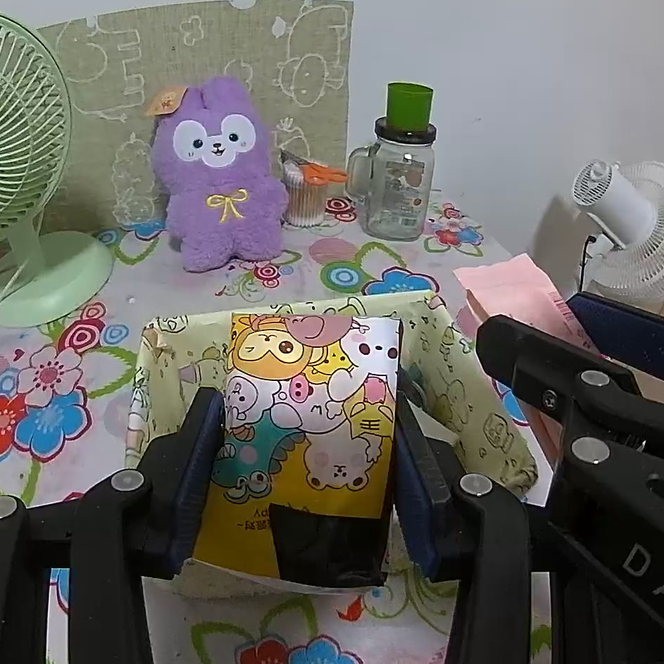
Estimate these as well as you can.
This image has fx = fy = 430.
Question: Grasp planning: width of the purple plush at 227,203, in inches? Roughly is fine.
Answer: 5 inches

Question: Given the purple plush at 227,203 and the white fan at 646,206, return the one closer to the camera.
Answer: the purple plush

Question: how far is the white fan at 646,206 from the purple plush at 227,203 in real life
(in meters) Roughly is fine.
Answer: 0.69 meters

